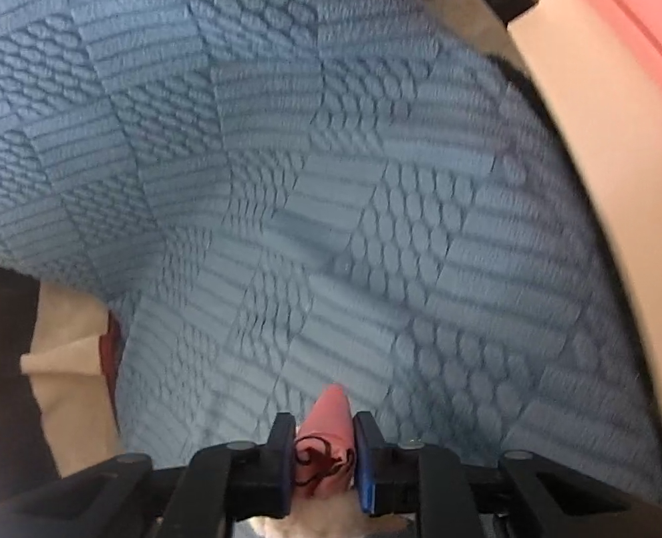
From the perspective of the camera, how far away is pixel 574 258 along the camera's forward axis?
171mm

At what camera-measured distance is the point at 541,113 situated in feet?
0.663

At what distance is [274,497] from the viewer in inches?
3.40

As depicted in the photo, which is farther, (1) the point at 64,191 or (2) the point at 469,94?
(1) the point at 64,191

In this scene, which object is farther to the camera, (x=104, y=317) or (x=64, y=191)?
(x=104, y=317)

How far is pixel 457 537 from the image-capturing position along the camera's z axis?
0.198ft

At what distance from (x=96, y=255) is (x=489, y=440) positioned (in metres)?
0.311

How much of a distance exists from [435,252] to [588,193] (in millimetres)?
70

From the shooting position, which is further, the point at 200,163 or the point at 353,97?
the point at 200,163

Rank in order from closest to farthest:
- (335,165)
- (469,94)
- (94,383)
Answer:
(469,94), (335,165), (94,383)

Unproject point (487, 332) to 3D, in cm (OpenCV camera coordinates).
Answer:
(6.0, 2.4, 18.4)

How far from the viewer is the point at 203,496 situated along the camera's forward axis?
7.2 centimetres

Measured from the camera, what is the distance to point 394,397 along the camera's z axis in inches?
8.12

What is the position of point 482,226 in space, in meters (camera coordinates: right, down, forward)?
(0.061, -0.018, 0.194)

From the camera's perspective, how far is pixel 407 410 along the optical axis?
199 millimetres

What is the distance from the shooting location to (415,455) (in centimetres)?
9.3

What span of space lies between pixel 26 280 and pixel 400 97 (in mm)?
338

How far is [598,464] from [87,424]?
0.368 m

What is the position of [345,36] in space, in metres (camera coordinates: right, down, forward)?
(0.007, -0.110, 0.217)

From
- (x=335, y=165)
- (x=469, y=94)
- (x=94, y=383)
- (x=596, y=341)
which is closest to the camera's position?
(x=596, y=341)

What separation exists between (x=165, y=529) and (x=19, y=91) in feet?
0.879

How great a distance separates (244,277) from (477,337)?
0.146 m

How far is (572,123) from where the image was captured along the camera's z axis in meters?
0.187
